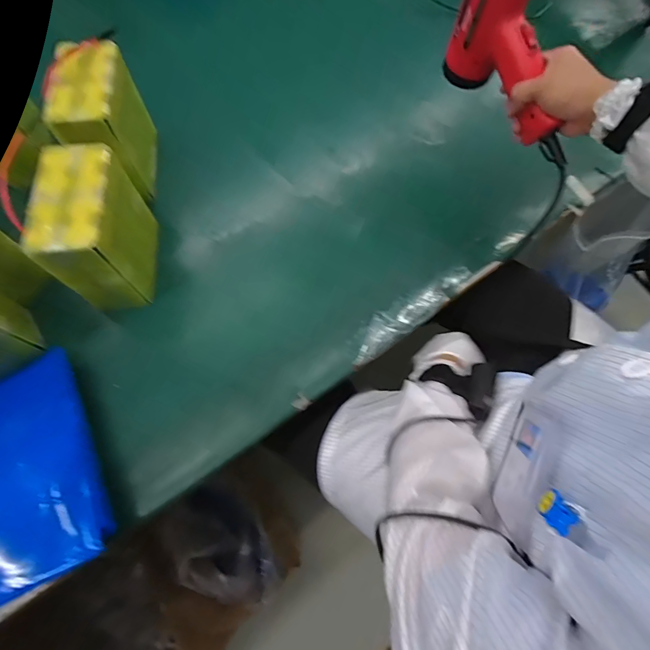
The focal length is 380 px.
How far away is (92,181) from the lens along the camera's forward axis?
0.411m

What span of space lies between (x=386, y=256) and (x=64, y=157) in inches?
16.34

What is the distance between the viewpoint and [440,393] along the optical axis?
1.487 feet

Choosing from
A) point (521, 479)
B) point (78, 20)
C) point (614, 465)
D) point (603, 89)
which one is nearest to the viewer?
point (614, 465)

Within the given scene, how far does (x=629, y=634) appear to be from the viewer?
0.507 feet

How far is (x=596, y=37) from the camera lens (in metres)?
0.744

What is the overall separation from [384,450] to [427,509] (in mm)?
160

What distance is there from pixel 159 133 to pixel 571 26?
81.8 centimetres

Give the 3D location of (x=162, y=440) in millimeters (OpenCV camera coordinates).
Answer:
(-202, 145, 472)

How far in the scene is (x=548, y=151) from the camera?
47.6 centimetres

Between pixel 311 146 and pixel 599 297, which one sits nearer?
pixel 311 146

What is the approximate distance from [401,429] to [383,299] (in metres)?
0.196

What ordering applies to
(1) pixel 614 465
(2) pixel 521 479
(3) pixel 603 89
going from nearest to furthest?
(1) pixel 614 465 < (2) pixel 521 479 < (3) pixel 603 89

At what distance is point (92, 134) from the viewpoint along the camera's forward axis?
0.457 metres

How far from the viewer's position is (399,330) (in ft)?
1.662

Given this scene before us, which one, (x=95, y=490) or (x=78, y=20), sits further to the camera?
(x=78, y=20)

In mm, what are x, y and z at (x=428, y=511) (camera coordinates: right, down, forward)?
(85, 153, 309)

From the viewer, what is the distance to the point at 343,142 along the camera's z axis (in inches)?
24.83

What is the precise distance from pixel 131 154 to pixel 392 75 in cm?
45.7

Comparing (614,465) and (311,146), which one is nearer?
(614,465)

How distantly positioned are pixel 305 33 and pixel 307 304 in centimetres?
48.9

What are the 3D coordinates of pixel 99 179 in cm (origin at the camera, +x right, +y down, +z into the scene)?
(-24.7, -15.9, 41.4)

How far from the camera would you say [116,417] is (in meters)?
0.471
